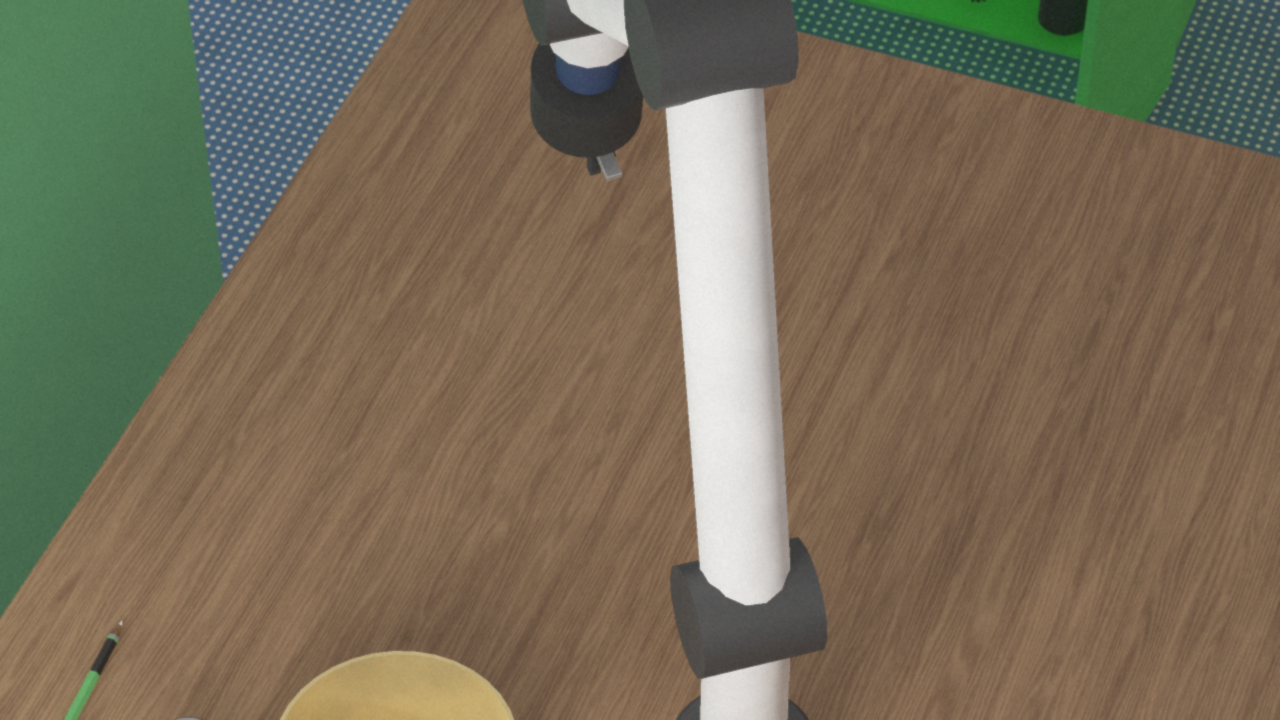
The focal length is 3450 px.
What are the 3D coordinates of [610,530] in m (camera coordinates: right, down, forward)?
(-0.023, 0.130, 2.630)

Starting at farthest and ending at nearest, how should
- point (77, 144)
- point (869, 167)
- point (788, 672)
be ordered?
point (77, 144), point (869, 167), point (788, 672)

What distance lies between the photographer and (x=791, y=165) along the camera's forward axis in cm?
290.2

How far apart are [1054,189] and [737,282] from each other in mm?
782

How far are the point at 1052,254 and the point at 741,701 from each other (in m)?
0.62

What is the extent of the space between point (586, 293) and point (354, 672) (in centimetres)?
48.6

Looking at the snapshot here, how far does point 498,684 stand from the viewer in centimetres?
253.0

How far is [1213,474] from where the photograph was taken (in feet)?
8.76

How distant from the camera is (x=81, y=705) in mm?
2508

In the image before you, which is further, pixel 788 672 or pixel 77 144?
pixel 77 144

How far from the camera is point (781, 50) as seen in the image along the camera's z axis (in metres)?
2.07

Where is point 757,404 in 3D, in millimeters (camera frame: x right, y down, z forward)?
(76, 29, 2216)

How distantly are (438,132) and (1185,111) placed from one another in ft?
4.52

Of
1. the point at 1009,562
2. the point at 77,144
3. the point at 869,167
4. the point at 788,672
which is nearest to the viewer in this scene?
the point at 788,672

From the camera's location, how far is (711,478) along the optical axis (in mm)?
2252

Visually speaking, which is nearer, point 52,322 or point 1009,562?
point 1009,562

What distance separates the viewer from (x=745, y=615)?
2301mm

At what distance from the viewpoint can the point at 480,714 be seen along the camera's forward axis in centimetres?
244.2

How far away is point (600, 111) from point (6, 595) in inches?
43.55

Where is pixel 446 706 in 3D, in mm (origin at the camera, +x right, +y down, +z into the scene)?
(-138, 247, 2461)

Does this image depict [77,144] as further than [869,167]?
Yes

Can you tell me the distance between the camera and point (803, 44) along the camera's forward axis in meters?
3.00

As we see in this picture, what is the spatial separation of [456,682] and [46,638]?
13.19 inches
